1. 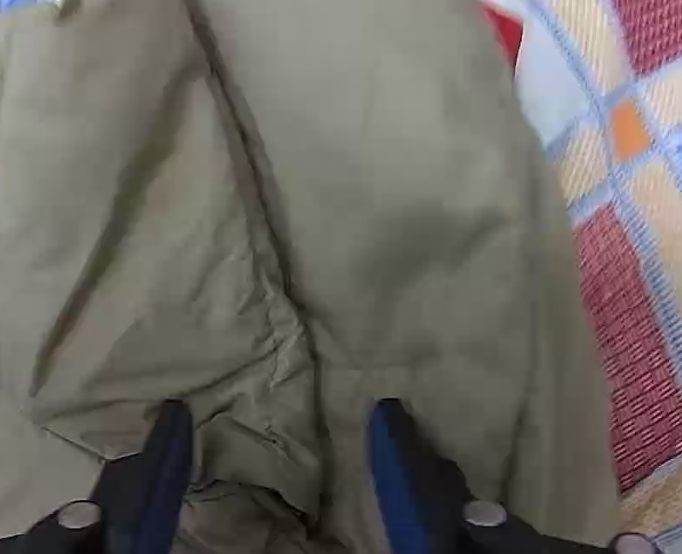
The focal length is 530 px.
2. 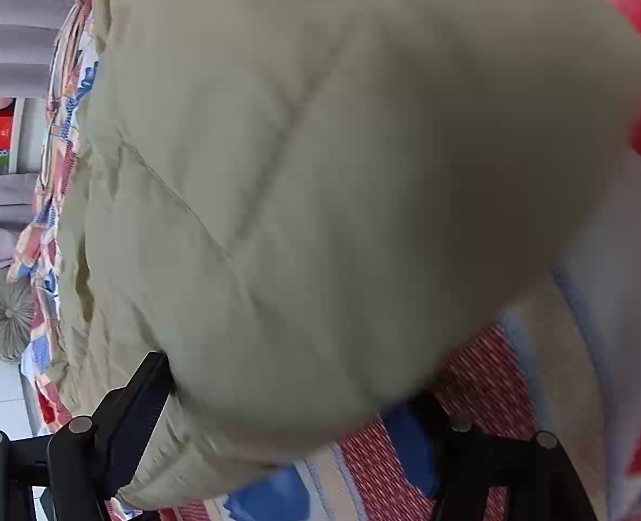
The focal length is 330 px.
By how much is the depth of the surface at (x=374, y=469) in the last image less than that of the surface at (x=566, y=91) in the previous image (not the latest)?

4 centimetres

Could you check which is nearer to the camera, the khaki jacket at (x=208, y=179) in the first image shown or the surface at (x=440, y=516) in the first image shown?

The surface at (x=440, y=516) in the first image shown

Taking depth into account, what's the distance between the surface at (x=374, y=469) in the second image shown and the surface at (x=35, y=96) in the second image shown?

113 centimetres

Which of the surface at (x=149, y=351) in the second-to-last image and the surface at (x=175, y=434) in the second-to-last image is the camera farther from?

The surface at (x=149, y=351) in the second-to-last image

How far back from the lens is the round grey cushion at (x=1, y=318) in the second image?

76 centimetres

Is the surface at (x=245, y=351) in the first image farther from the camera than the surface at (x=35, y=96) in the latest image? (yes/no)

No

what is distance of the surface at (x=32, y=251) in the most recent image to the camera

72 centimetres

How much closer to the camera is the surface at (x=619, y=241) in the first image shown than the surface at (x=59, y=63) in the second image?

32 centimetres

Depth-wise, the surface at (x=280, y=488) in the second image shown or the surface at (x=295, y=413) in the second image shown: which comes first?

The surface at (x=295, y=413) in the second image shown

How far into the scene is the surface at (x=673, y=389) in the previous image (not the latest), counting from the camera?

15 centimetres

